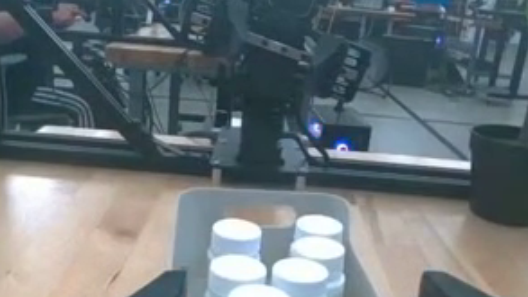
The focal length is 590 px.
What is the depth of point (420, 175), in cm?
79.3
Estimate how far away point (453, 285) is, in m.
0.097
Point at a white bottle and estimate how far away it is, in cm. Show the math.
Location: (300, 276)
Edges: (276, 287), (327, 287)
Apparent span = 327 - 276 = 51 px
Real span ~ 3.2 cm
Distance from the camera = focal length * real span / apparent span = 590 * 3.2 / 51 = 37.0 cm
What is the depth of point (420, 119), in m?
4.228
